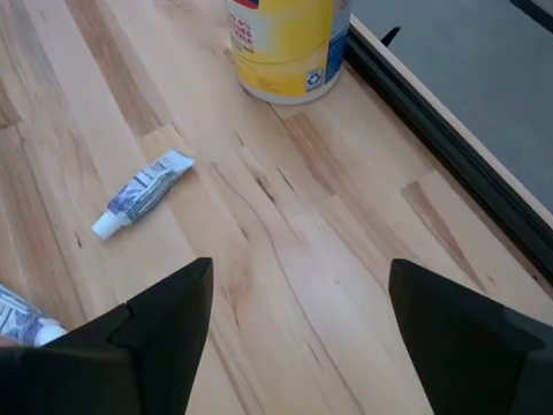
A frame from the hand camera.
Operator: What distance separates the surface at (353, 284) from the camera?
Robot: 29.5 cm
Operator: I'd like the distance from the camera to the surface at (460, 316).
Robot: 7.2 cm
Operator: Is the separation between the surface at (490, 249) and the camera under 10 cm?
Robot: no
Operator: how far is the surface at (460, 316) from the surface at (172, 200) in real life
Robot: 28.8 cm
Operator: Which of these is closer to the viewer: the surface at (494, 399) or the surface at (190, 46)?
Robot: the surface at (494, 399)
